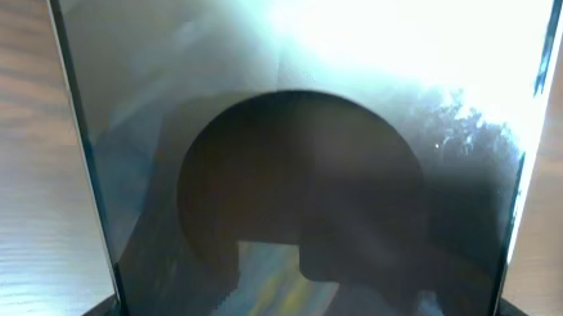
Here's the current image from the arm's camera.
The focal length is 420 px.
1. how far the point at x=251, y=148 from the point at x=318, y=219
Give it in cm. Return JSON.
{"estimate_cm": 1.9}
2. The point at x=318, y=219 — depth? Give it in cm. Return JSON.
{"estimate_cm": 8.3}
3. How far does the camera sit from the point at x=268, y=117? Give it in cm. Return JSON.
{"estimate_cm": 7.6}
